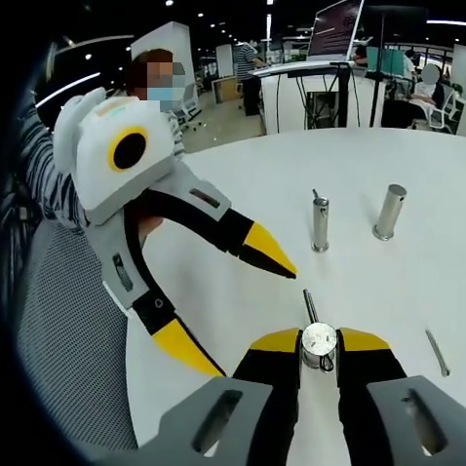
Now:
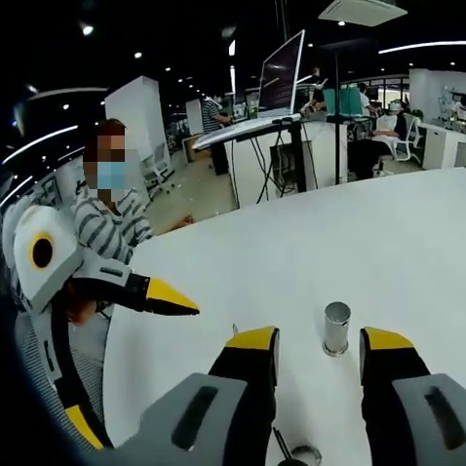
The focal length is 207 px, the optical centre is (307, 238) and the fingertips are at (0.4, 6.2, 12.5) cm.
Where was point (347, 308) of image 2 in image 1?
[404, 189]
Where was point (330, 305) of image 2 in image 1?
[391, 185]
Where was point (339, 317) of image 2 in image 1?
[399, 191]
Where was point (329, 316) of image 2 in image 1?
[391, 190]
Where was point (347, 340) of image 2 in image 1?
[393, 229]
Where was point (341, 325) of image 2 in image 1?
[399, 199]
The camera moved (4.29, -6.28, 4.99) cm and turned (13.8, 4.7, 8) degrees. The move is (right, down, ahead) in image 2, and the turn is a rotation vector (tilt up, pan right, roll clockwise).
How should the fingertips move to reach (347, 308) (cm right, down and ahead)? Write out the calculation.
In image 1: (404, 189)
Lens distortion: too large to triangulate
Depth by eye: about 14.6 cm
Right of the camera: about 2.9 cm
Down from the camera: about 5.2 cm
From the fingertips = (right, down, depth) - fingertips = (2.9, 5.2, 14.6) - (0.4, 6.2, 12.5) = (2.5, -1.0, 2.1) cm
Would the fingertips close on that exact spot? no
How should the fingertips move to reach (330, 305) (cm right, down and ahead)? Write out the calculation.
In image 1: (391, 185)
Lens distortion: too large to triangulate
Depth by eye: about 15.0 cm
Right of the camera: about 1.7 cm
Down from the camera: about 5.1 cm
From the fingertips = (right, down, depth) - fingertips = (1.7, 5.1, 15.0) - (0.4, 6.2, 12.5) = (1.3, -1.1, 2.5) cm
Would the fingertips close on that exact spot? no
